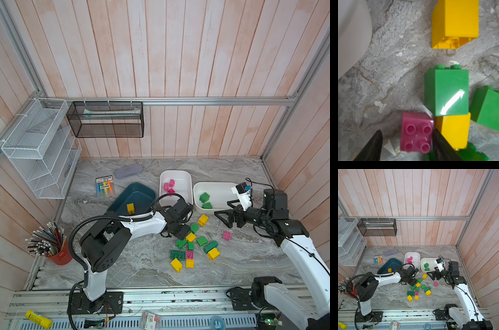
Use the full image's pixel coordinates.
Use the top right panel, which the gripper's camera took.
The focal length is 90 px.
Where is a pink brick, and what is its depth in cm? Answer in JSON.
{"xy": [416, 132], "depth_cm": 9.0}
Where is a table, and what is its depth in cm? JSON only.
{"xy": [392, 69], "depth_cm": 10.5}
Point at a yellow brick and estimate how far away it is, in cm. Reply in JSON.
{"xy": [453, 129], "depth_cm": 9.7}
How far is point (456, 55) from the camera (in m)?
0.11
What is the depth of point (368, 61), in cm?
10.2
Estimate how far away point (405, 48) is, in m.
0.11
